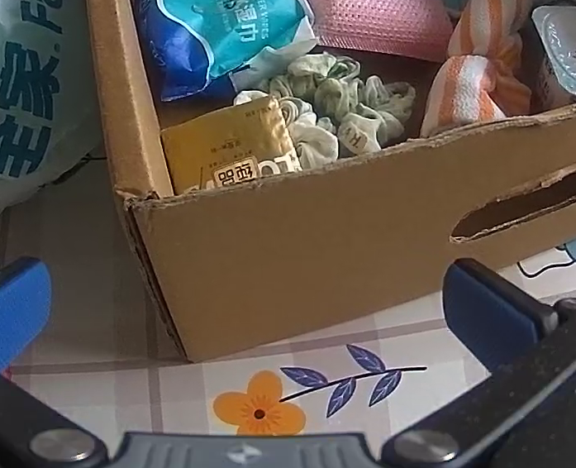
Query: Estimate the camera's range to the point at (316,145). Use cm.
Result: about 27.2 centimeters
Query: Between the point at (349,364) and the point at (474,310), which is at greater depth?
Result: the point at (349,364)
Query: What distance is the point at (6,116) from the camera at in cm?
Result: about 24.0 centimeters
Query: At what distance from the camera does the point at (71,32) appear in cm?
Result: about 25.9 centimeters
